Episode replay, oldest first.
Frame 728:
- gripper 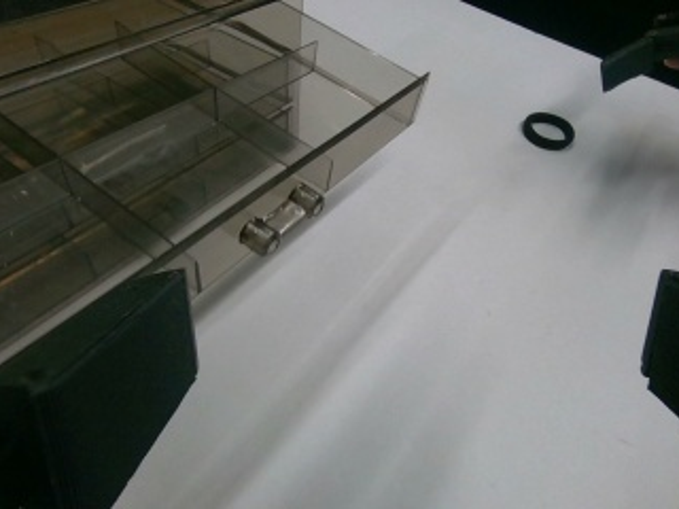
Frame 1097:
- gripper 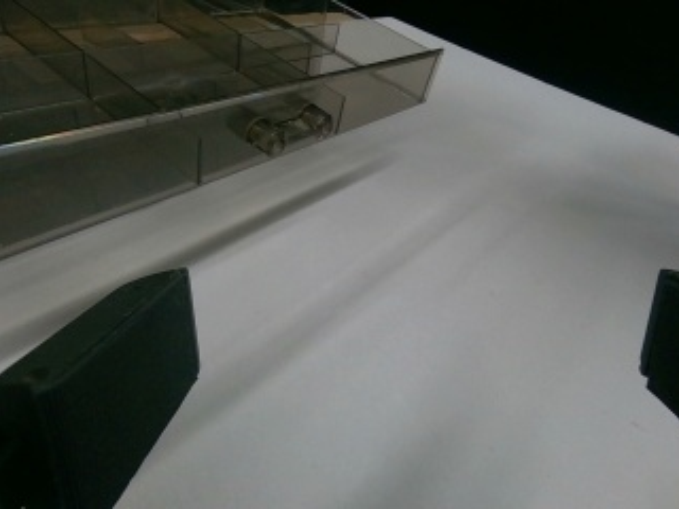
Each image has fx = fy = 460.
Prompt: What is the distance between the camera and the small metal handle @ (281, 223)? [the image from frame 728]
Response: 16.9 cm

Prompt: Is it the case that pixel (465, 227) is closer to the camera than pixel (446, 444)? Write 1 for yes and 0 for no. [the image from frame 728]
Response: 0

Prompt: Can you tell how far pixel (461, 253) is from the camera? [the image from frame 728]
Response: 28.0 cm

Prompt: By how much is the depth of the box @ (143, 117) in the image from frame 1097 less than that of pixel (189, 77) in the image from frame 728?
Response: 8.9 cm

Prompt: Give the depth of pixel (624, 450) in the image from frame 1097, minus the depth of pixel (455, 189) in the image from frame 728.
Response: -13.8 cm

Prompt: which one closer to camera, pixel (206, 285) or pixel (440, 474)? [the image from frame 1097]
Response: Pixel (440, 474)

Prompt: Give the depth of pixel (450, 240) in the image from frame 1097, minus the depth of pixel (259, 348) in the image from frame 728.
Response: 4.8 cm

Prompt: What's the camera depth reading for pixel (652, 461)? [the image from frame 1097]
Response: 17.9 cm

